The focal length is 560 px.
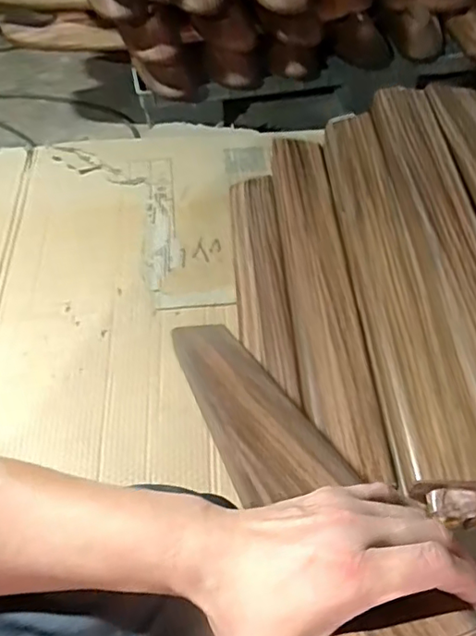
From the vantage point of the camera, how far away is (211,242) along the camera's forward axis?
39.81 inches

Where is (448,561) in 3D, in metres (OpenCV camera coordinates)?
(0.100, 0.116, 0.249)

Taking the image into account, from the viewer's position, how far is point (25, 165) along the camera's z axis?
118.6 cm

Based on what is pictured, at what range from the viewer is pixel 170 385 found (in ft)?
2.591

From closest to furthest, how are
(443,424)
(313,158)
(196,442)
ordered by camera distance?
(443,424) → (196,442) → (313,158)

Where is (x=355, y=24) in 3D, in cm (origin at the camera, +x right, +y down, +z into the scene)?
(29.4, -71.7, 148.7)

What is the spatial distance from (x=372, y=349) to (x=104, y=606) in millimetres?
448

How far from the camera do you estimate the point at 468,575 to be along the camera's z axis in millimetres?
254

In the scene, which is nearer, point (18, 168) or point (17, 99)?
point (18, 168)

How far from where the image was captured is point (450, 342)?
620mm

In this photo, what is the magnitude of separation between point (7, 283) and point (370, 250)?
0.609 metres

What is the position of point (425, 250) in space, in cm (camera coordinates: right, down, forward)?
(23.2, -8.1, 69.6)

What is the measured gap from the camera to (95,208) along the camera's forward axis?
1.099 meters

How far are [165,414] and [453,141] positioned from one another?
0.551m

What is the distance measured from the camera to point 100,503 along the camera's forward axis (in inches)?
12.07

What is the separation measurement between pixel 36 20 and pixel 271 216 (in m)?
0.964

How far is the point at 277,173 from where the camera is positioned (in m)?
0.992

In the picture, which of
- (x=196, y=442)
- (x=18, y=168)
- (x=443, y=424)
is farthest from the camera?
(x=18, y=168)

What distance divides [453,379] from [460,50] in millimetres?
1232

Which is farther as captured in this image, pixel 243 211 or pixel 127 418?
pixel 243 211

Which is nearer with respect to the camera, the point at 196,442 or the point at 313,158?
the point at 196,442

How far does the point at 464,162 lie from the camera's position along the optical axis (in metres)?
0.778

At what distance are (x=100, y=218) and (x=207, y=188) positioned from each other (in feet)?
0.683
